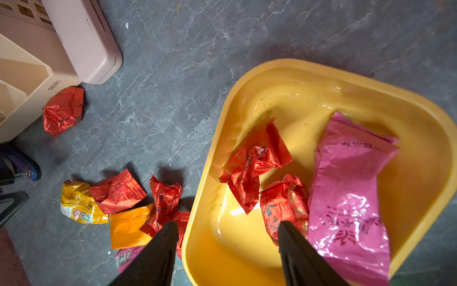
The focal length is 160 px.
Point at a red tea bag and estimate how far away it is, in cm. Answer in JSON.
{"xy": [260, 154], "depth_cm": 15.6}
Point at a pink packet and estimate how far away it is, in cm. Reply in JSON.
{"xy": [348, 237], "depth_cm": 12.9}
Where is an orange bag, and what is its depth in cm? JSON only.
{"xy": [126, 222], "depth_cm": 26.4}
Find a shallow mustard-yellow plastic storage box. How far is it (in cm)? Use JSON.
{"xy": [295, 90], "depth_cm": 17.4}
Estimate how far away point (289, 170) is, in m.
0.192
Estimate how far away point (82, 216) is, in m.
0.298
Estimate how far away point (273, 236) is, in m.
0.181
